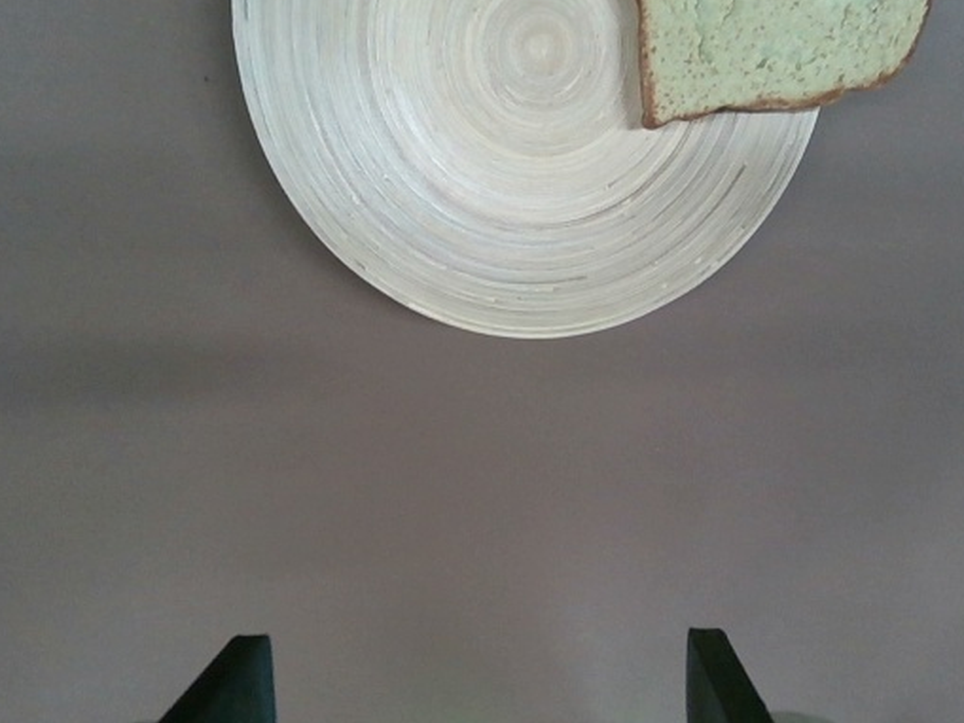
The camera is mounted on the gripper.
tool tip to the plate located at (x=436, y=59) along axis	23 cm
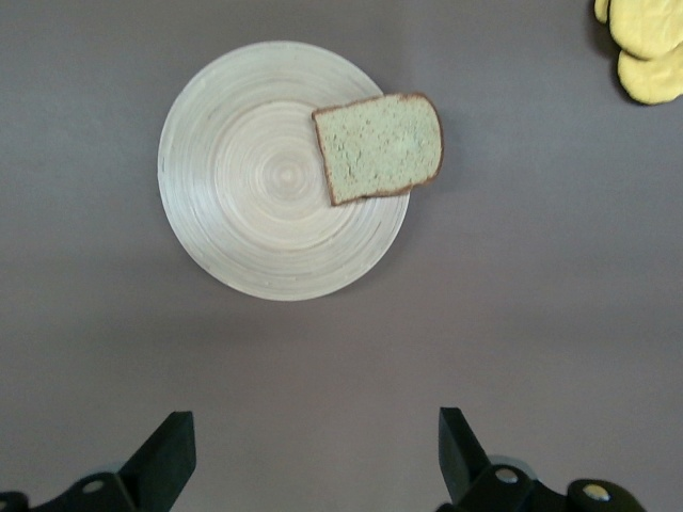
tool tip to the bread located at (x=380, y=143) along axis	32 cm
